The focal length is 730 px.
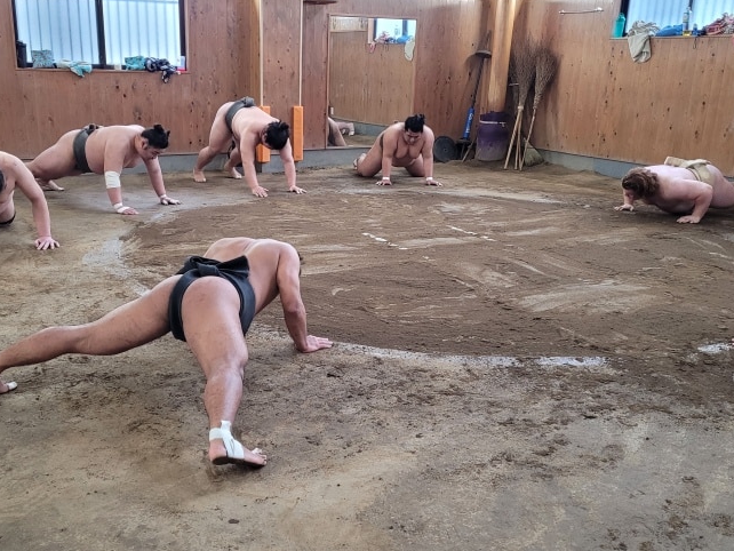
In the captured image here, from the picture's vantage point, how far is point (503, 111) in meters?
8.79

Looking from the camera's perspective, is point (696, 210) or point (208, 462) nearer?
point (208, 462)

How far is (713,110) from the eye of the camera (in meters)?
6.60

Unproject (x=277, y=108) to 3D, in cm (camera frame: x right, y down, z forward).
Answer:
(-93, -172, 748)

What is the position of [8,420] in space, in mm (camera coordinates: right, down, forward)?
(-1065, 429, 2085)

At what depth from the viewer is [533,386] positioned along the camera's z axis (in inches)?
99.6

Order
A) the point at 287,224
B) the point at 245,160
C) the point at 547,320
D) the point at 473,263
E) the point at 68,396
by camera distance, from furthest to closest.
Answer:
the point at 245,160 > the point at 287,224 > the point at 473,263 > the point at 547,320 > the point at 68,396

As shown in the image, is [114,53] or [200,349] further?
[114,53]

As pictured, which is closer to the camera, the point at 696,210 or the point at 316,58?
the point at 696,210

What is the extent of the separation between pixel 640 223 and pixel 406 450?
12.7ft

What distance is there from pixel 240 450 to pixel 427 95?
7473mm

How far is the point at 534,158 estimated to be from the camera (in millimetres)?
8358

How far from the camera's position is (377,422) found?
2197 mm

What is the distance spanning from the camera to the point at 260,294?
7.49ft

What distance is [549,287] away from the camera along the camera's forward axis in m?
3.70

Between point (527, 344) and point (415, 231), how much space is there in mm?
2027

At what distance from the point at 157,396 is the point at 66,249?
7.09 ft

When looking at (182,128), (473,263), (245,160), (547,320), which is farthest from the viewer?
(182,128)

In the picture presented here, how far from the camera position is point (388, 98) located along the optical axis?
32.6 ft

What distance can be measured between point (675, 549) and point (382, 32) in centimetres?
943

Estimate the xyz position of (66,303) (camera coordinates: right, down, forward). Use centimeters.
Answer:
(-135, 13, 319)

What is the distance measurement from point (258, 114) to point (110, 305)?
3.57 meters

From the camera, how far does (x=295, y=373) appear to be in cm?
254
